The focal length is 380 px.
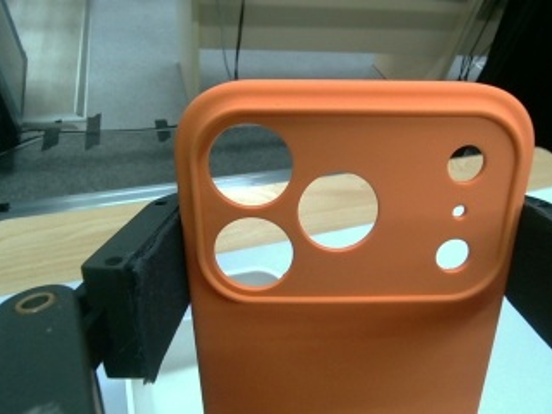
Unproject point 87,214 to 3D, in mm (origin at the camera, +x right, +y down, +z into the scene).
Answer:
(-192, 8, 399)

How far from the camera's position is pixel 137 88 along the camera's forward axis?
5.602 ft

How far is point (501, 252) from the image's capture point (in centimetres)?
7.4

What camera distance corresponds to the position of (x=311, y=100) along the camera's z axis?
0.067 meters

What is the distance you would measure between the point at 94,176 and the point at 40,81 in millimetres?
633

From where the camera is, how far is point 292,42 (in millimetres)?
1470

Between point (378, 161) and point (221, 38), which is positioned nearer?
point (378, 161)

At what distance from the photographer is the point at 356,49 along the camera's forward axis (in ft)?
5.112

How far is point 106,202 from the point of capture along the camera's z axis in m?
1.216

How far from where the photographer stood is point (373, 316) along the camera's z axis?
78mm

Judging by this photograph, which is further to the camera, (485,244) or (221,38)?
(221,38)

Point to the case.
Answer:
[354,250]

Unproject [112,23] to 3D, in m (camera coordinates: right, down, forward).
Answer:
(-0.890, -1.011, 2.123)

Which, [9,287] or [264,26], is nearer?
[9,287]

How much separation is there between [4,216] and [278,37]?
42.82 inches

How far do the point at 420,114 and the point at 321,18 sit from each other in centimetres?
153.6

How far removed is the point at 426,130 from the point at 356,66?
2.370 m

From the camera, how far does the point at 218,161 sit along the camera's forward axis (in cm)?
148.8
